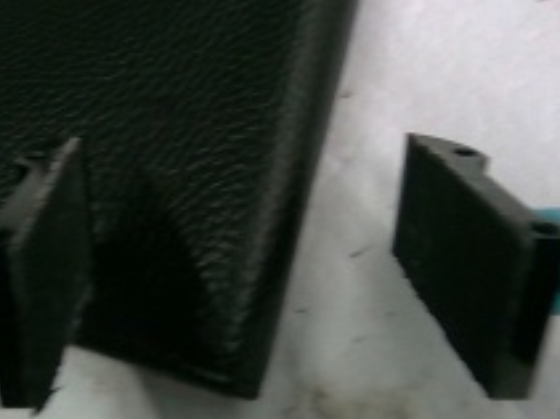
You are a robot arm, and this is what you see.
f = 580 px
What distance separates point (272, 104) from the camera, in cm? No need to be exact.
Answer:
Estimated at 10 centimeters.
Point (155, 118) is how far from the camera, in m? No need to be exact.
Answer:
Point (155, 118) sits about 0.11 meters away.
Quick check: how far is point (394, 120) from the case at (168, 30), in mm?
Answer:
Roughly 50 millimeters in a straight line.
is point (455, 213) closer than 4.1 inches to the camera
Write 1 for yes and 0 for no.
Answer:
1
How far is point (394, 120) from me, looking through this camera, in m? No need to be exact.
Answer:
0.12 meters or so.
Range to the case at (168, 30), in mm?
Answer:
I'd say 117 millimeters.
